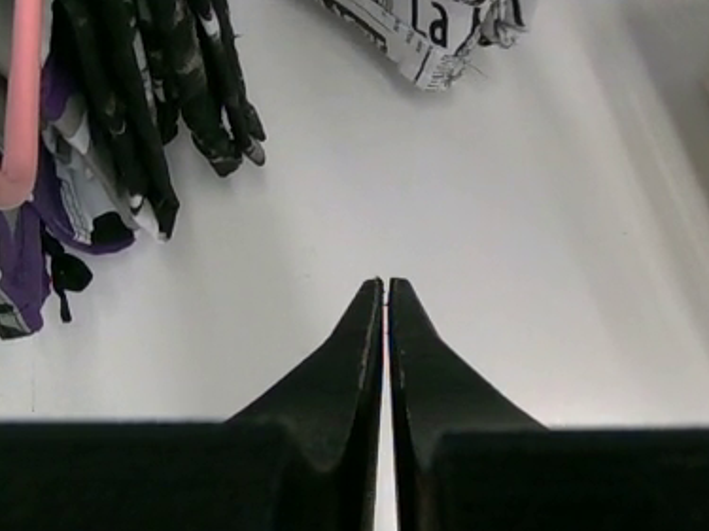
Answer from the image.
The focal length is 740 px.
depth to the point at x=428, y=125: 0.476 m
farther item, the point at x=231, y=42 vs the point at x=339, y=29: the point at x=339, y=29
less depth (the point at x=241, y=307 vs the point at x=363, y=393): the point at x=363, y=393
